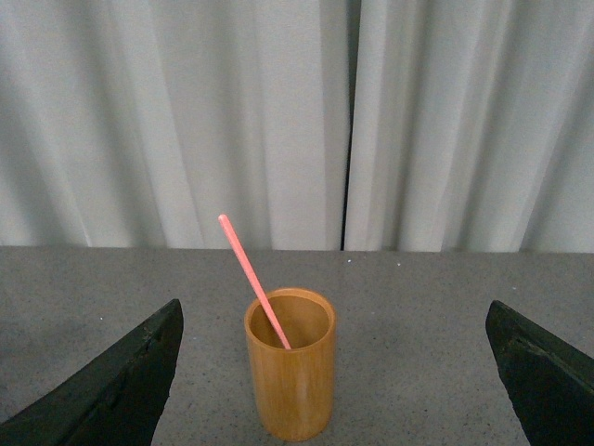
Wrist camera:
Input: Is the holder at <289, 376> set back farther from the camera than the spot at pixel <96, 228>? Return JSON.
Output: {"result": false}
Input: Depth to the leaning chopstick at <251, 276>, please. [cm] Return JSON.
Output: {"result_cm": 33.1}
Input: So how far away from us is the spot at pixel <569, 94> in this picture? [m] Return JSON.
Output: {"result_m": 0.487}
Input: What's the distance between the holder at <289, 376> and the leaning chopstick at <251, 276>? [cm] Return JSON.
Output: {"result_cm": 9.0}
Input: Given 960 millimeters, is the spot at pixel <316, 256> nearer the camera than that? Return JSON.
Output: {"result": true}
